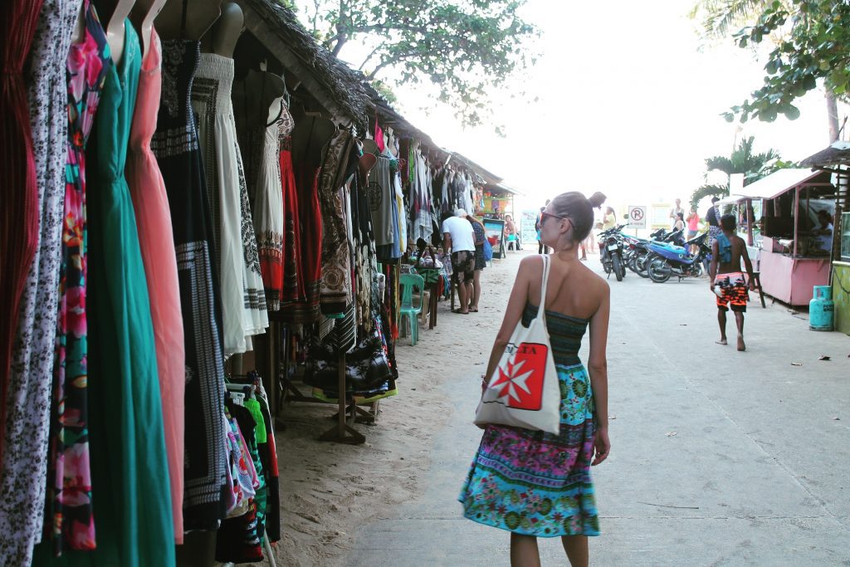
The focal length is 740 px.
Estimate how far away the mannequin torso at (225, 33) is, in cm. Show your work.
Edges: (234, 2), (214, 54)
Actual span ≈ 19.9 cm
Span in the image = √((234 - 214)² + (54 - 2)²) = 56 px
Distance = focal length · actual span / span in the image = 740 · 19.9 / 56 = 263.0 cm
